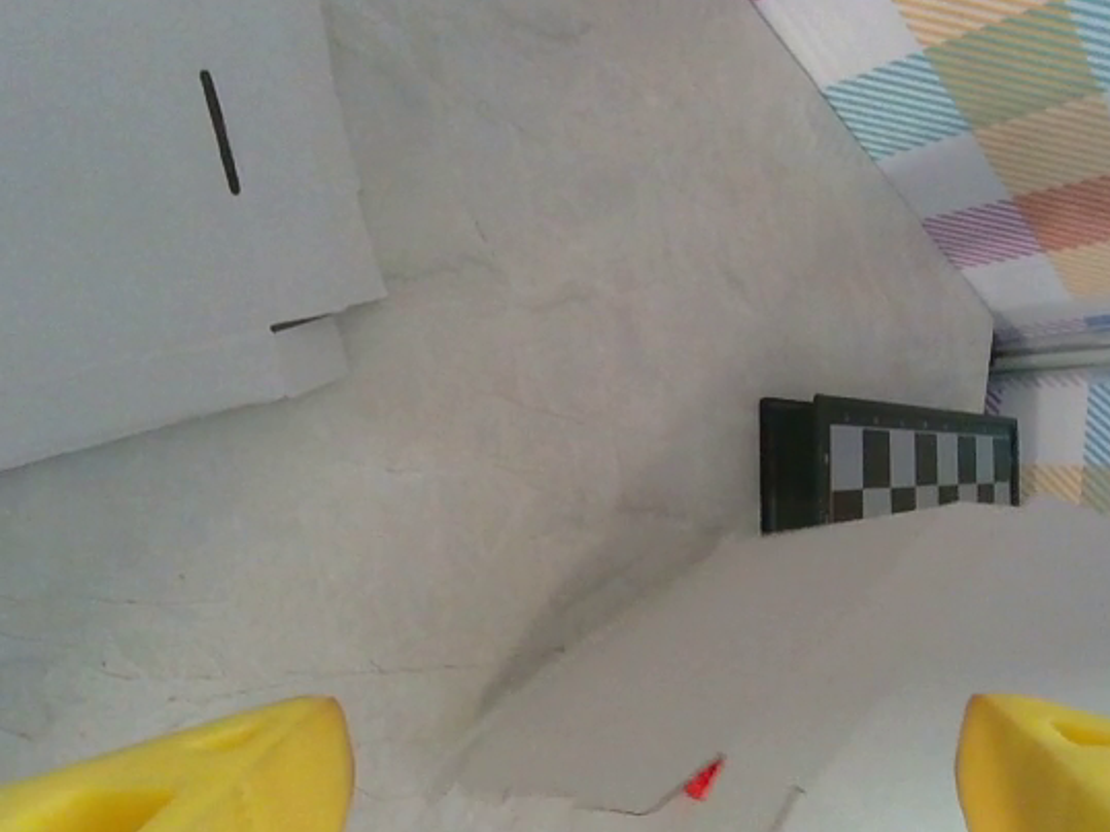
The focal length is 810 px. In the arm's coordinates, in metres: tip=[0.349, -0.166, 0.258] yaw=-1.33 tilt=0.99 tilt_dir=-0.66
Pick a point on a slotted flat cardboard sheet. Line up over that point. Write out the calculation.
Slotted flat cardboard sheet: pixel (124, 204)
Going straight down, the gripper lands at: (61, 599)
Error right in the picture ≈ 0.004 m
Error up in the picture ≈ 0.120 m
Picture right, in the arm's axes = (cos(yaw), sin(yaw)) = (cos(-1.33), sin(-1.33)) = (0.238, -0.971)
Picture up, in the arm's axes = (-sin(yaw), cos(yaw)) = (0.971, 0.238)
Move = error right × picture right + error up × picture up = 0.004 × (0.238, -0.971) + 0.120 × (0.971, 0.238) = (0.117, 0.025) m
New position = tip + move = (0.349, -0.166) + (0.117, 0.025) = (0.466, -0.141) m
Distance to move = √(0.117² + 0.025²) = 0.120 m
Lined up before moving (within 0.02 m)? 0.120 ≥ 0.02, so no
